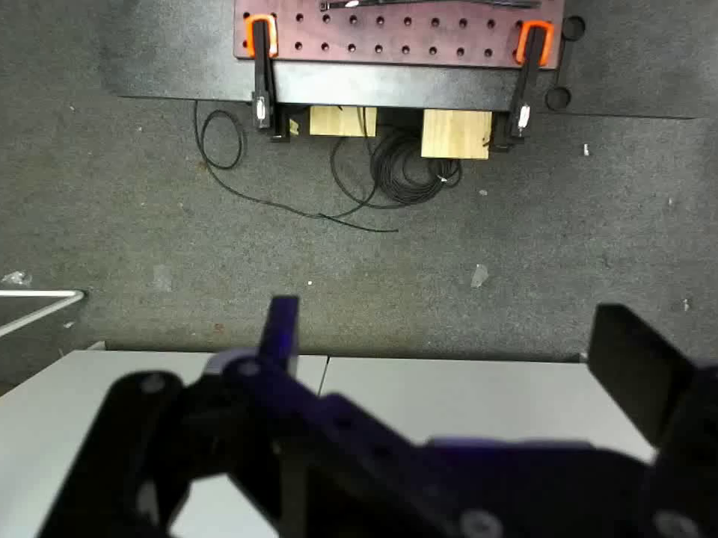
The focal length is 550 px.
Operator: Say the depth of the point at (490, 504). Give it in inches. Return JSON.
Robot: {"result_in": 2.9}
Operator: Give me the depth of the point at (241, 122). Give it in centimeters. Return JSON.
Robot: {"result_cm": 133.0}
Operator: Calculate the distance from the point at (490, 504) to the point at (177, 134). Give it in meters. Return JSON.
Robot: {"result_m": 1.391}
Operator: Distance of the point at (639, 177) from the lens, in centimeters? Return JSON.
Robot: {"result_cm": 133.2}
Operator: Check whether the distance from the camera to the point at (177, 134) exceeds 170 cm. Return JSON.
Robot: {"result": false}
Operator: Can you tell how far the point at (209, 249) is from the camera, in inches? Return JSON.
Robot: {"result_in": 54.6}
